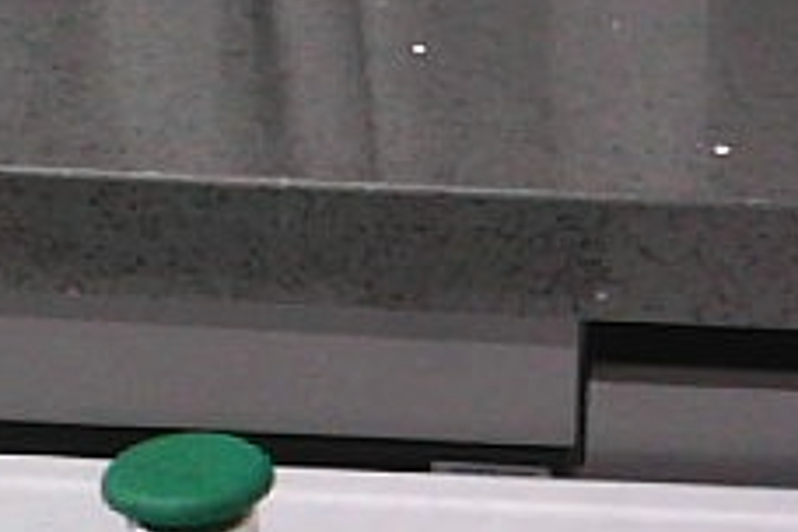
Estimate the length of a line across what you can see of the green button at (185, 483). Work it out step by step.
Physical size ≈ 3.7 cm
Endpoints: (103, 483), (271, 483)
Size in the image = 271 − 103 = 168 px
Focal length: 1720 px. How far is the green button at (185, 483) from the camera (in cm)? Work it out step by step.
Depth = focal length × physical size ÷ size in the image = 1720 × 3.7 ÷ 168 = 37.9 cm
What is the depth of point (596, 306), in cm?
51.8
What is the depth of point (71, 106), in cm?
57.0
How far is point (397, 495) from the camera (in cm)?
54.4
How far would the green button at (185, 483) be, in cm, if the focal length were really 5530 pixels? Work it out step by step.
Depth = focal length × physical size ÷ size in the image = 5530 × 3.7 ÷ 168 = 121.8 cm
